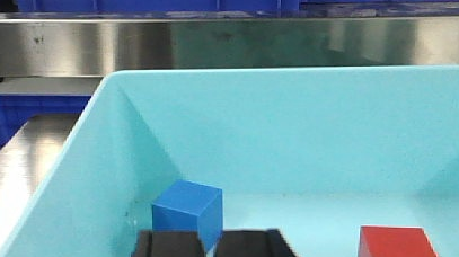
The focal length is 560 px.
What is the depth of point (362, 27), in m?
0.56
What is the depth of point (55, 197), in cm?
26.3
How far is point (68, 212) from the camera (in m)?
0.28
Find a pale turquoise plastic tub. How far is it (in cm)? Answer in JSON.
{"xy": [320, 130], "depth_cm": 40.6}
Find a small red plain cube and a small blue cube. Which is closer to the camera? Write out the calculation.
Small red plain cube: pixel (398, 255), depth ≈ 29.6 cm
Small blue cube: pixel (187, 215), depth ≈ 34.0 cm
Compare the depths: 29.6 < 34.0
Answer: small red plain cube
